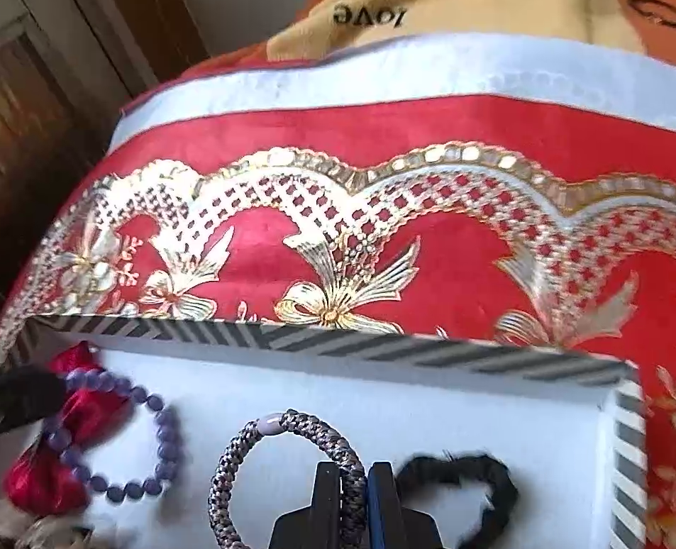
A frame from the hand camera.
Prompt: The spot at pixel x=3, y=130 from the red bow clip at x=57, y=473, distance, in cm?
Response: Between the spot at pixel x=3, y=130 and the red bow clip at x=57, y=473, the distance is 43.8 cm.

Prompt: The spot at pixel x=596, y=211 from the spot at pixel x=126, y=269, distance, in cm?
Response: Between the spot at pixel x=596, y=211 and the spot at pixel x=126, y=269, the distance is 28.8 cm.

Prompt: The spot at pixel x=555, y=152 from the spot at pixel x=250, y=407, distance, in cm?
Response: Between the spot at pixel x=555, y=152 and the spot at pixel x=250, y=407, the distance is 19.5 cm.

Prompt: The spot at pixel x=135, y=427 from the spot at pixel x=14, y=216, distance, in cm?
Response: Between the spot at pixel x=135, y=427 and the spot at pixel x=14, y=216, the distance is 40.4 cm.

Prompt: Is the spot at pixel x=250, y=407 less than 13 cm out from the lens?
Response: no

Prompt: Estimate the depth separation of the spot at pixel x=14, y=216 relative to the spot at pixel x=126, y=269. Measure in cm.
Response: The additional distance from the camera to the spot at pixel x=14, y=216, beyond the spot at pixel x=126, y=269, is 14.6 cm.

